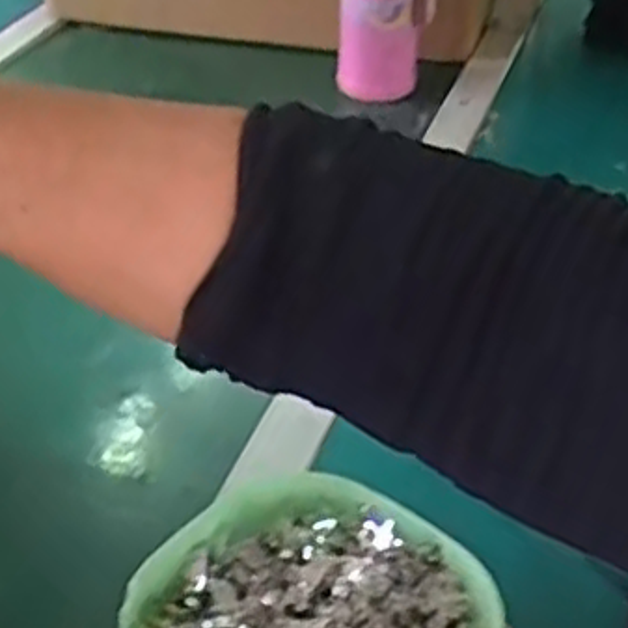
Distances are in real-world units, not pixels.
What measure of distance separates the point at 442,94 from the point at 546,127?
16.1 cm

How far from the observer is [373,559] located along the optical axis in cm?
47.9

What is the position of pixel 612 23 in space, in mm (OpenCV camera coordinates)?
(279, -273, 1027)

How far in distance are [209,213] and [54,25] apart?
82.0 cm

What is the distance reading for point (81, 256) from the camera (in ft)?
0.926

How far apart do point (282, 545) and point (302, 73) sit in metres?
0.545

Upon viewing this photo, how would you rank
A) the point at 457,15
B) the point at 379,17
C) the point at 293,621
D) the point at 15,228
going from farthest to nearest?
1. the point at 457,15
2. the point at 379,17
3. the point at 293,621
4. the point at 15,228

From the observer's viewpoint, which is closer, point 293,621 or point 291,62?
point 293,621

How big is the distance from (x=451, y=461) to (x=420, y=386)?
23 mm

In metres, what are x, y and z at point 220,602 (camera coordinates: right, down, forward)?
(-0.040, 0.125, 0.468)

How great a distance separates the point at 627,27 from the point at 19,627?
749mm

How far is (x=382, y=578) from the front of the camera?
473 mm

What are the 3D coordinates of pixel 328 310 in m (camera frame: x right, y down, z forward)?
(0.003, -0.001, 0.256)

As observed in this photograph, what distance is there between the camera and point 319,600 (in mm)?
461

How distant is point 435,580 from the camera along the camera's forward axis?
0.477 metres

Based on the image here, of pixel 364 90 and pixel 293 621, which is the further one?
pixel 364 90

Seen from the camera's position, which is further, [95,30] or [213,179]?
[95,30]

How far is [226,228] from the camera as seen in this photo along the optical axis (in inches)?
10.43

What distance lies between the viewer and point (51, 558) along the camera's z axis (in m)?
0.676

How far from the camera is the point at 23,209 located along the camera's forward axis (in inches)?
11.12

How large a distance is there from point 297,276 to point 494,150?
1.978 ft

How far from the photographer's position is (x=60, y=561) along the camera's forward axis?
676 mm

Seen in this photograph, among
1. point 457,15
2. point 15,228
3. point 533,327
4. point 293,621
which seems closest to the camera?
point 533,327
